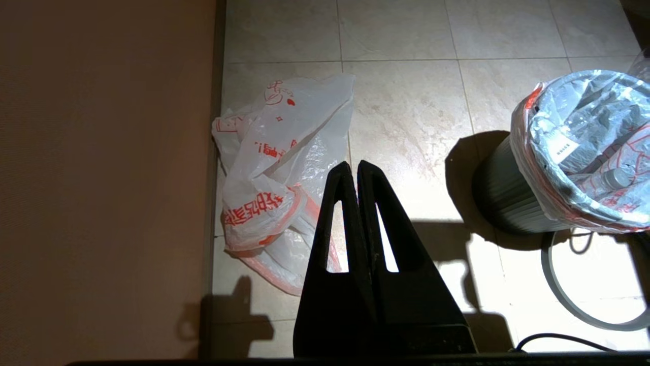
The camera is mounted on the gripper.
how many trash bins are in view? There is one trash bin.
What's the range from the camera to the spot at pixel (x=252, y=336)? 68.9 centimetres
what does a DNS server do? It translates domain names into IP addresses so computers can find each other on a network.
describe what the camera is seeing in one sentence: A black two-fingered gripper points down at a tiled floor, with a crumpled white plastic bag with red print on the left and a lined trash bin on the right.
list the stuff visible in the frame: A black gripper, a white plastic bag with red print, a lined trash bin with rubbish in it, some cables, a tiled floor and a brown surface on the left.
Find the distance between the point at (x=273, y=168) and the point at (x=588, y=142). 58.8 centimetres
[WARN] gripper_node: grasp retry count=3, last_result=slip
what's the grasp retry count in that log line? 3 retries
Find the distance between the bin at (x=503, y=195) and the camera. 69.7 centimetres
